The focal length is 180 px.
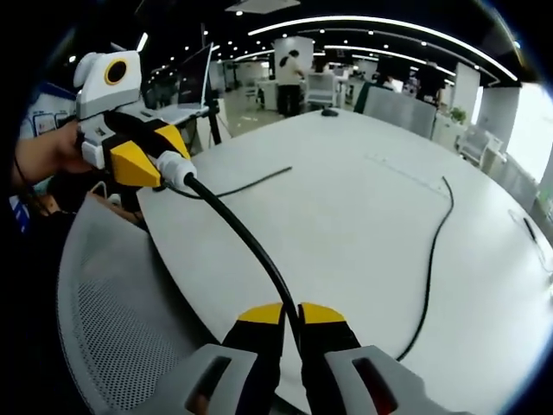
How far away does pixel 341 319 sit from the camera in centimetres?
7.7

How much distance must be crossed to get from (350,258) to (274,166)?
308 mm

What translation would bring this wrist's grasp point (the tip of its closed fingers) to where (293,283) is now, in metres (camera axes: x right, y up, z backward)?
(0.008, -0.033, -0.117)

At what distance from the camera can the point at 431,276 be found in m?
0.22

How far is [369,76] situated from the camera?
4.13 metres

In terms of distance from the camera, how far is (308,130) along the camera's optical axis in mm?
675

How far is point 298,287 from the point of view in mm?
238

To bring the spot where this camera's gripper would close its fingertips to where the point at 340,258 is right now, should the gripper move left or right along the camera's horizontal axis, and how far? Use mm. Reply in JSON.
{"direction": "right", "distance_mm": 82}

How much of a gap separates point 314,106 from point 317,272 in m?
3.45

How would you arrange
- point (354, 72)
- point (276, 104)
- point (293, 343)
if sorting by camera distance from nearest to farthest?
point (293, 343) < point (276, 104) < point (354, 72)

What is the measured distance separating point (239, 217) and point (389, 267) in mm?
277

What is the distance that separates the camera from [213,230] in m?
0.32

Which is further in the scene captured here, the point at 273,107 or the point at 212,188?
the point at 273,107

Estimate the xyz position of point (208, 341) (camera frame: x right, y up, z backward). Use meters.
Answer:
(-0.105, -0.174, -0.193)

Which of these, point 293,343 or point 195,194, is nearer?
point 293,343

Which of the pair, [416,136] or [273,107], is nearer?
[416,136]

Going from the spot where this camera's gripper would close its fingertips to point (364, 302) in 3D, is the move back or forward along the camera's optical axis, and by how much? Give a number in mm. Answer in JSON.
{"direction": "forward", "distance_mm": 89}

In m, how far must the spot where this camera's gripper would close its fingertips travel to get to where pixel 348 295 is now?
0.14

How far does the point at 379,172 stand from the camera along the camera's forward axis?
44.8 cm

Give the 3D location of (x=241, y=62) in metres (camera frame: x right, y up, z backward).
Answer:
(-1.287, 4.510, -3.905)

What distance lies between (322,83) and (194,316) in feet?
10.10

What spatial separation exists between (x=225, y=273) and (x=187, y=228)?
0.14 metres

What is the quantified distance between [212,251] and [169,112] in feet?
2.38

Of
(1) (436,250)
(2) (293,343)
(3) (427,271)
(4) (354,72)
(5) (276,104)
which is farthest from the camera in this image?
(4) (354,72)

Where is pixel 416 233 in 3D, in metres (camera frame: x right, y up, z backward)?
(0.262, -0.036, -0.294)

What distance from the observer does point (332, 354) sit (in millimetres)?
49

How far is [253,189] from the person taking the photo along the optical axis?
1.304 feet
